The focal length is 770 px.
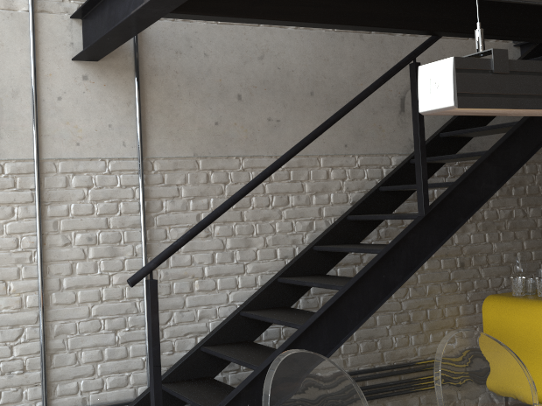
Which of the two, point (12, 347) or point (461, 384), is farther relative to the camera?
point (12, 347)

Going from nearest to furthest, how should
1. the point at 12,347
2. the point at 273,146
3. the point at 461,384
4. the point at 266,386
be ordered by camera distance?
the point at 266,386 < the point at 461,384 < the point at 12,347 < the point at 273,146

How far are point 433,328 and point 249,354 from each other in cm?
177

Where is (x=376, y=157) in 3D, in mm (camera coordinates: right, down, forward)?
(677, -297, 5032)

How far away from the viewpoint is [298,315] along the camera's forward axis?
13.2 ft

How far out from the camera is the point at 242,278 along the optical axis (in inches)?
179

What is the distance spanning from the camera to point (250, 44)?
4.60 meters

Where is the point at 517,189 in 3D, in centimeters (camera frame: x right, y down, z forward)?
(173, -10, 561)

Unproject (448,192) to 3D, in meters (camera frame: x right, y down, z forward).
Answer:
(0.92, -0.06, 4.09)

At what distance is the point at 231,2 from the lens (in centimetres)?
339

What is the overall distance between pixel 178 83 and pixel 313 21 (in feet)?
3.53

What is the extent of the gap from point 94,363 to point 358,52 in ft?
8.26

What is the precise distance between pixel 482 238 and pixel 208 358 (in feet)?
7.38

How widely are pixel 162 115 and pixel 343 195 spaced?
1290mm

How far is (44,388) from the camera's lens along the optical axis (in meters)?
3.94

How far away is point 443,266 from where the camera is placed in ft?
17.3

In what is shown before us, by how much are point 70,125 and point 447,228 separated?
205cm

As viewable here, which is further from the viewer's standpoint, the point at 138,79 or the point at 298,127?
the point at 298,127

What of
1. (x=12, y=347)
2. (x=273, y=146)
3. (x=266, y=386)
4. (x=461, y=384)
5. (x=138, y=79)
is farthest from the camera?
(x=273, y=146)

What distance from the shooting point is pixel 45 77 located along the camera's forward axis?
158 inches

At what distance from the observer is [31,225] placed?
396 centimetres

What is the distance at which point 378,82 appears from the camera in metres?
3.90

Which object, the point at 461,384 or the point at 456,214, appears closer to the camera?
the point at 461,384
